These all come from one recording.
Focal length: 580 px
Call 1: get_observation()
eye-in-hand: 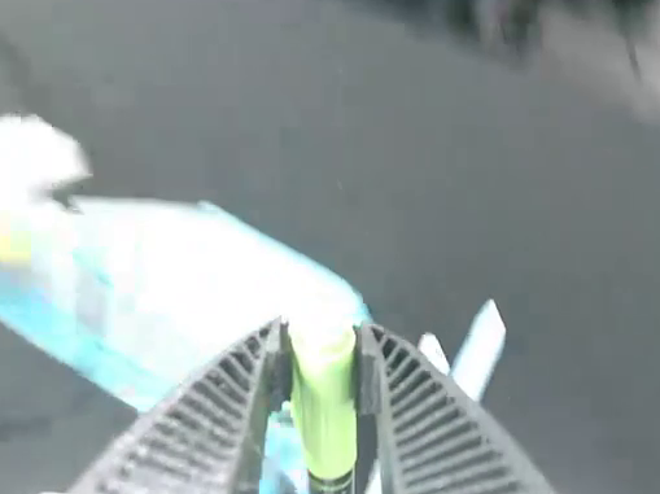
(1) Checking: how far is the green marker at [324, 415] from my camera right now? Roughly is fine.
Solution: 129 mm.
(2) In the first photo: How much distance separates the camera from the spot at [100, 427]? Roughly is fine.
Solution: 351 mm.
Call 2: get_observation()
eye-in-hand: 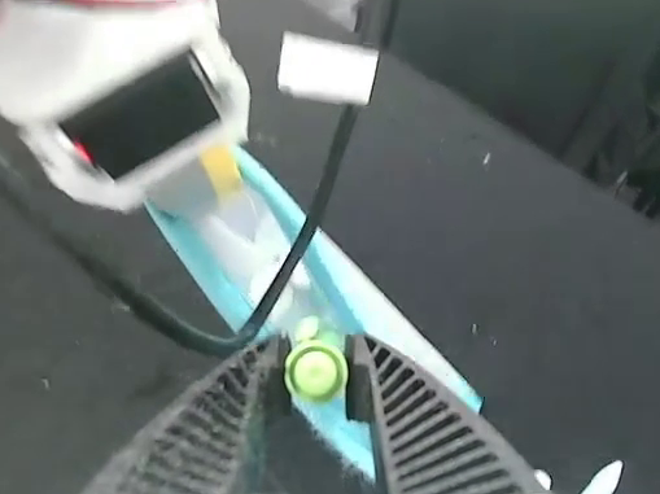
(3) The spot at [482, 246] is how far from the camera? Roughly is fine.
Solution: 400 mm.
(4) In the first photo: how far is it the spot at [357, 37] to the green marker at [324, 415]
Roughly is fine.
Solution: 428 mm.
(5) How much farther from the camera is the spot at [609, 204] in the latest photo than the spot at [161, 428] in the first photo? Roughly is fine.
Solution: 346 mm.
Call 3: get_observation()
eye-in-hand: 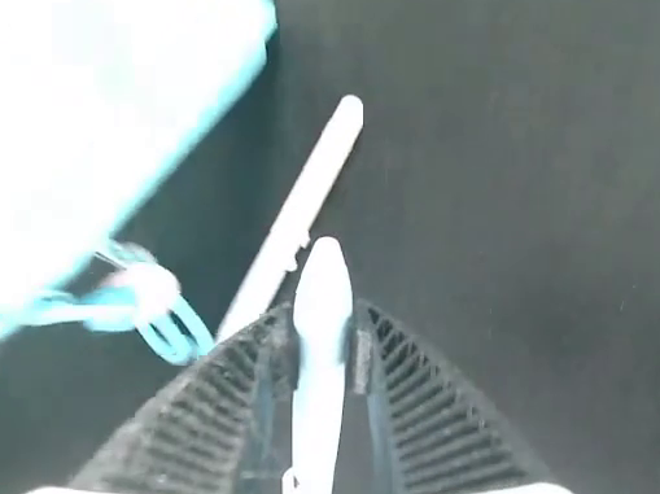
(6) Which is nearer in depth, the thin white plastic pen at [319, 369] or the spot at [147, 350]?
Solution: The thin white plastic pen at [319, 369].
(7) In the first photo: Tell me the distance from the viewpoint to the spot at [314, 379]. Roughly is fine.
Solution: 122 mm.
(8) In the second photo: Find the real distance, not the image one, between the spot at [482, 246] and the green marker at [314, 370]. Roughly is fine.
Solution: 299 mm.
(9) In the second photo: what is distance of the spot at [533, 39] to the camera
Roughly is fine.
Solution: 734 mm.
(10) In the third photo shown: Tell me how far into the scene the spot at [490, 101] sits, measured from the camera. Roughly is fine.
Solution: 289 mm.
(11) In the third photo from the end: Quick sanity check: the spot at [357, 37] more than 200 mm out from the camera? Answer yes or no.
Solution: Yes.
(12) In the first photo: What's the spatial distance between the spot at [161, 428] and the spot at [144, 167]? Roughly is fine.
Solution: 372 mm.
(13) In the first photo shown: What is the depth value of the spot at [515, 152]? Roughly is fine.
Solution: 435 mm.
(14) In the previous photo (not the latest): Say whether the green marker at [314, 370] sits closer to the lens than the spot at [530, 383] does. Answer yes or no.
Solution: Yes.
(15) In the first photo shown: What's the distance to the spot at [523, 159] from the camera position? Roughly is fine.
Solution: 431 mm.
